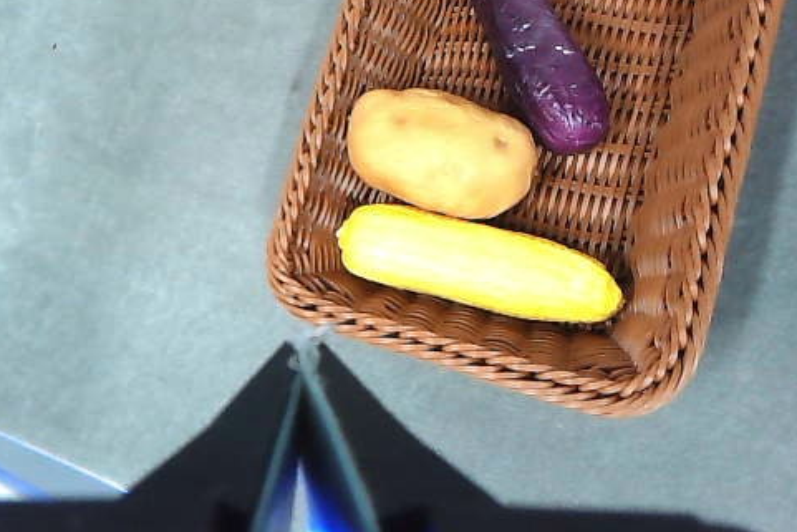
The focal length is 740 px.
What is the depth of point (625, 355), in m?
0.323
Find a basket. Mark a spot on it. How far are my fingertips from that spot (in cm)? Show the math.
Where the fingertips would meet: at (312, 357), depth ≈ 13.4 cm
Basket: at (698, 148), depth ≈ 32.0 cm
Ahead = object depth - fingertip depth = 32.0 - 13.4 = 18.6 cm
Right of the fingertips ≈ 16.4 cm
Down from the fingertips ≈ -5.4 cm
Distance = √(ahead² + right² + down²) = √(18.6² + 16.4² + (-5.4)²) = 25.4 cm
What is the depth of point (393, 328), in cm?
33.2
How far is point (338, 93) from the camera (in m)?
0.371
